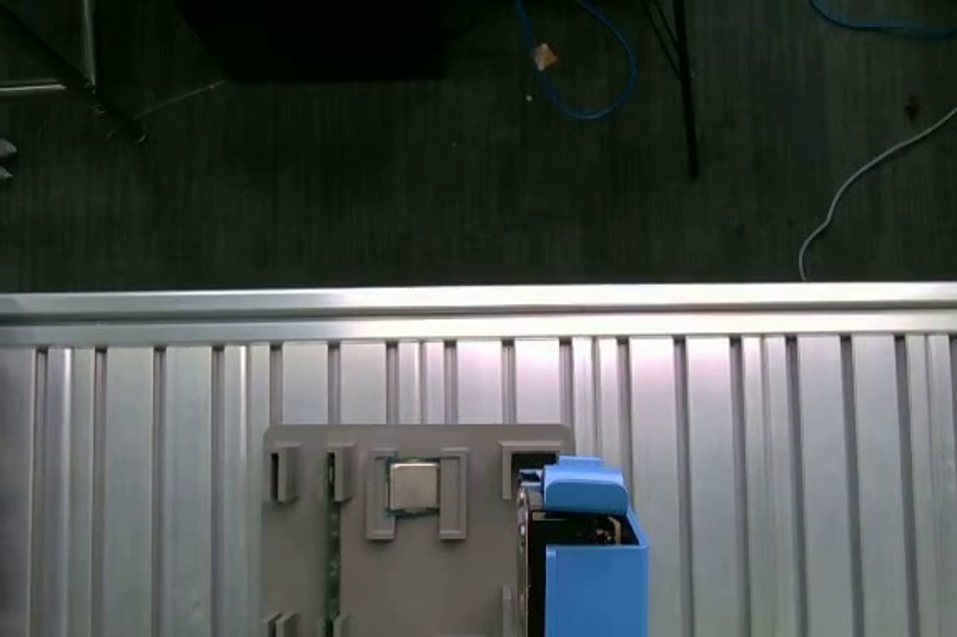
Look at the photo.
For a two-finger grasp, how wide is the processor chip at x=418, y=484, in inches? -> 1.3 in.
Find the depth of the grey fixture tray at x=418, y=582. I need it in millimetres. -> 432 mm.
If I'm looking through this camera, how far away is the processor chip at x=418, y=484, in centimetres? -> 42.7 cm.
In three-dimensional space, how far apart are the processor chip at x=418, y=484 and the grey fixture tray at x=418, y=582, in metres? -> 0.066 m.
